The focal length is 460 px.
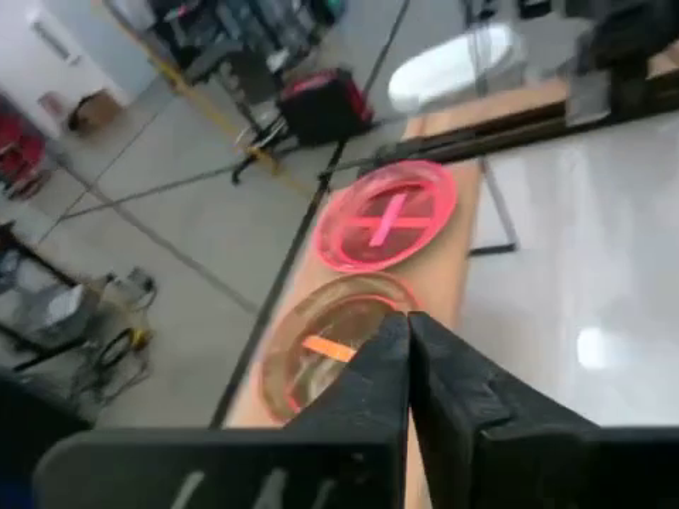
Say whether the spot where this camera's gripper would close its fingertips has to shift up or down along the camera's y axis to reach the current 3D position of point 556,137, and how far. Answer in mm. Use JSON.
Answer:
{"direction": "up", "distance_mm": 194}

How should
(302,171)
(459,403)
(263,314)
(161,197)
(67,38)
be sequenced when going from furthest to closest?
1. (67,38)
2. (161,197)
3. (302,171)
4. (263,314)
5. (459,403)

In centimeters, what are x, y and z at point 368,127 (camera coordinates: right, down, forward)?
(17.4, -74.1, 268.1)

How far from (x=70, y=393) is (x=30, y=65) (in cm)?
478.4

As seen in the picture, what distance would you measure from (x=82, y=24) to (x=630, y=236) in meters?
6.410

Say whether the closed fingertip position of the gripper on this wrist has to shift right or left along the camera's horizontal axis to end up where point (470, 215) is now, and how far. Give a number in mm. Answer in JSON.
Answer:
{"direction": "right", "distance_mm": 110}

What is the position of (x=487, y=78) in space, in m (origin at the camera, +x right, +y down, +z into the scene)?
(0.426, -0.507, 1.294)

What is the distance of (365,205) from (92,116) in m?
6.390

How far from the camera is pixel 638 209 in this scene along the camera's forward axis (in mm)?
514

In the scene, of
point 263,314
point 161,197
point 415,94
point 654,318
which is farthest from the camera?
point 161,197

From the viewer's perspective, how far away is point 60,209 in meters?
4.546

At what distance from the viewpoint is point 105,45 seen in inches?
217.71

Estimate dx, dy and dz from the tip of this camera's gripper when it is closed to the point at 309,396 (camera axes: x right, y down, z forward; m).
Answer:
(-0.042, 0.102, 0.284)

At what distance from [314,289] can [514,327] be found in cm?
22.7

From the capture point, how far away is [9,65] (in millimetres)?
5423

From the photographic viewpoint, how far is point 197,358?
6.999 feet

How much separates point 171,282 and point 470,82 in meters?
2.077

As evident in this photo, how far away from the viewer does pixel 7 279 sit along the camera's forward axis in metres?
2.786

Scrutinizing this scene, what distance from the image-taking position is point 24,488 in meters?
1.875

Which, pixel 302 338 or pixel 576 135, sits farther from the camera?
pixel 576 135

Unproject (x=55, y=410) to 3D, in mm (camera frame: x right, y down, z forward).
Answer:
(-1227, 679, 2035)

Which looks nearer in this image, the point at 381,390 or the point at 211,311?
the point at 381,390

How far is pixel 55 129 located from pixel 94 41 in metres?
1.203

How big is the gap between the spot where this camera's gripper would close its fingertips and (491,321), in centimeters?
44.7

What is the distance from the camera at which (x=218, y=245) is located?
2.727 meters

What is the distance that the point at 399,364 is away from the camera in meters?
0.076

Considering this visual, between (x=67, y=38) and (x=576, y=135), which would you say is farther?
(x=67, y=38)
